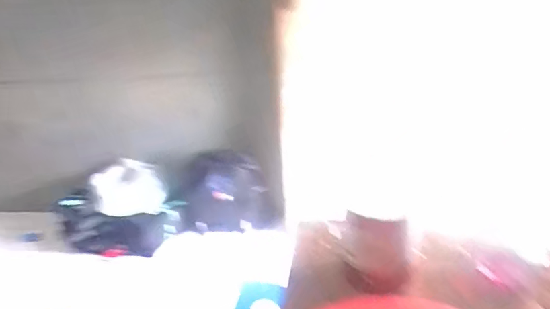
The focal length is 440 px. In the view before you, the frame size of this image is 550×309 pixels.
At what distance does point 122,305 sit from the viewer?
182.4 centimetres

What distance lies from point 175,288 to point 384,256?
1454mm

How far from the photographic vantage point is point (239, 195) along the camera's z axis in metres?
1.722

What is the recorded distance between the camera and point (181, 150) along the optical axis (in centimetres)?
210.4

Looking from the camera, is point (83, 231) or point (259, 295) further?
point (83, 231)

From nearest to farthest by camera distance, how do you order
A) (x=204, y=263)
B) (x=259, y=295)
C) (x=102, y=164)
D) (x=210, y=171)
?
(x=259, y=295), (x=210, y=171), (x=204, y=263), (x=102, y=164)

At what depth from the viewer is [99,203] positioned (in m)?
1.706

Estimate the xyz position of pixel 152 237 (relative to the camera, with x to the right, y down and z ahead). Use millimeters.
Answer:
(-477, 324, 1721)

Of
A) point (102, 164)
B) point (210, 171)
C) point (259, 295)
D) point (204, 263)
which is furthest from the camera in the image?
point (102, 164)

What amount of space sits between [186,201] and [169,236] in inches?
7.44

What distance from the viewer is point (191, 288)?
1.909m

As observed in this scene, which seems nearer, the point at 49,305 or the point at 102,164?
the point at 49,305

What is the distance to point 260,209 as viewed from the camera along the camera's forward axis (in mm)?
1810

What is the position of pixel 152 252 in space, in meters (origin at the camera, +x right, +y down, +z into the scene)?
(-0.474, 0.380, 1.701)

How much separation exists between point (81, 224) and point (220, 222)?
529 mm

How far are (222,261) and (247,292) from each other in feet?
1.514

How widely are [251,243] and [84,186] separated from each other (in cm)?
70.8

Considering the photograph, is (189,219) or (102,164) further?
(102,164)

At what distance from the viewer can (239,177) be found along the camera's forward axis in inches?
65.90

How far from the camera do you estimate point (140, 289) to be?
180.1cm

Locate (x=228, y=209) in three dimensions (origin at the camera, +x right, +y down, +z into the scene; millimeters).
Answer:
(-186, 218, 1756)

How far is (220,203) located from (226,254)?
0.905 ft

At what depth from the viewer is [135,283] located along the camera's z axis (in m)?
1.789
